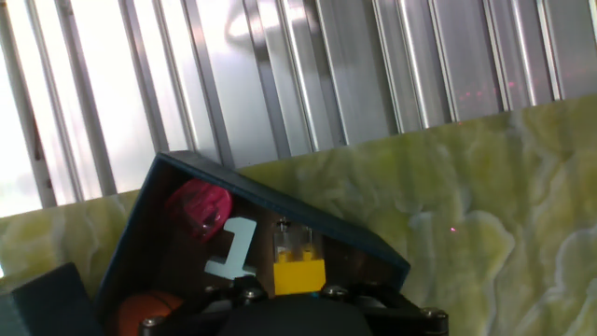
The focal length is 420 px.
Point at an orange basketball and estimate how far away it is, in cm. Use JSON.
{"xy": [152, 303], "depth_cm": 24.0}
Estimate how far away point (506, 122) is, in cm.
29.8
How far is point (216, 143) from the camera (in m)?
0.29
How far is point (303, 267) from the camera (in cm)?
25.5
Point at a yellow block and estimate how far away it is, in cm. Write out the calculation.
Location: (299, 275)
Edges: (274, 279), (325, 275)
Size in pixels = sqrt((325 - 274)^2 + (279 - 275)^2) = 51 px
True size ≈ 3.1 cm
Distance from the camera = focal length * true size / size in pixels = 420 * 3.1 / 51 = 25.5 cm
